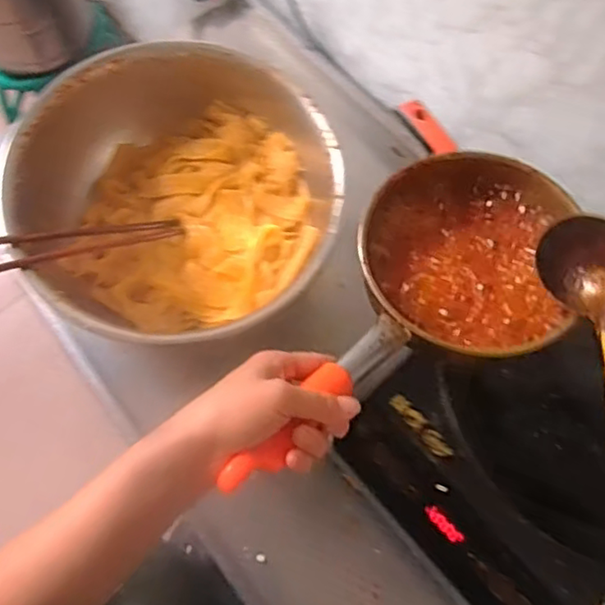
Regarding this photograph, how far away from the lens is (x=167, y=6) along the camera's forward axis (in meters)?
1.32

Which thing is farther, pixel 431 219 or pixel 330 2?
pixel 330 2

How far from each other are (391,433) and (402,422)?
0.77 inches

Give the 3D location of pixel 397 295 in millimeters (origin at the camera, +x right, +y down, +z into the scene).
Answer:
(76, -10, 528)

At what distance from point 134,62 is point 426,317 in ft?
1.61

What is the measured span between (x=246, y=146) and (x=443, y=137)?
0.842ft

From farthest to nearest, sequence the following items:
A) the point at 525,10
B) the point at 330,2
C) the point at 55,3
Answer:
the point at 55,3 > the point at 330,2 > the point at 525,10

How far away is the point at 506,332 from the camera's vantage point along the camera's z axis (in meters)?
0.52

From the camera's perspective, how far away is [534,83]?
2.289ft

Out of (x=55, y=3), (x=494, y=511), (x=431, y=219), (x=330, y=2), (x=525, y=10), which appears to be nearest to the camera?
(x=431, y=219)

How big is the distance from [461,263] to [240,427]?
0.881 feet

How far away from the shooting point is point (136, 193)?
79.5 centimetres

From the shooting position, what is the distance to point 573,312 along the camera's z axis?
49.2 cm

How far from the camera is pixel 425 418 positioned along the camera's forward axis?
28.42 inches

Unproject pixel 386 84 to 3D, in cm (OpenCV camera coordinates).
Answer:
(12.2, -32.2, 87.6)

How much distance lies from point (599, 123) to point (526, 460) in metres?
0.36

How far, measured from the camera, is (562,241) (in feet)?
1.58

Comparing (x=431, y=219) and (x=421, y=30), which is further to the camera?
(x=421, y=30)

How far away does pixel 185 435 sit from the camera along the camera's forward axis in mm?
360

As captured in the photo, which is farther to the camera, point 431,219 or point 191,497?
point 431,219

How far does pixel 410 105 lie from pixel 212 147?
0.862 ft

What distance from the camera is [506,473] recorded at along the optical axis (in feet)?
2.32

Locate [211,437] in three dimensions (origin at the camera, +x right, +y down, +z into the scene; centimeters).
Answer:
(-5.5, 7.6, 36.2)
